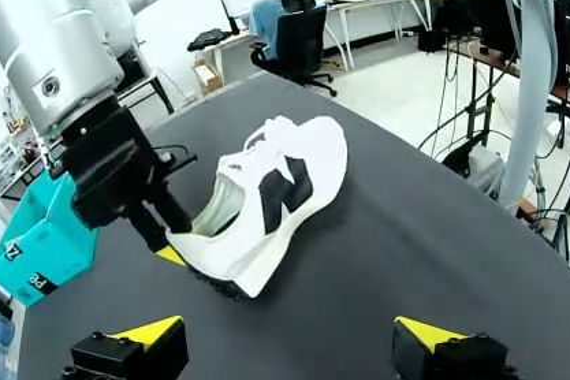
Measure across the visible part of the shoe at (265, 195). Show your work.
True size ≈ 12.5 cm
Edges: (221, 160), (301, 224)
Apparent size = sqrt((301 - 221)^2 + (224 - 160)^2) = 102 px
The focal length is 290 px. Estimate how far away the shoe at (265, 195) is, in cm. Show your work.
Distance from the camera = focal length * true size / apparent size = 290 * 12.5 / 102 = 35.5 cm
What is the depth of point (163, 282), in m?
0.43
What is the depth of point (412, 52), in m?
2.99
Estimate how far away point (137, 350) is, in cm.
6.6
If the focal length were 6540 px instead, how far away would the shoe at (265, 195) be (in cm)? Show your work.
Distance from the camera = focal length * true size / apparent size = 6540 * 12.5 / 102 = 801.5 cm
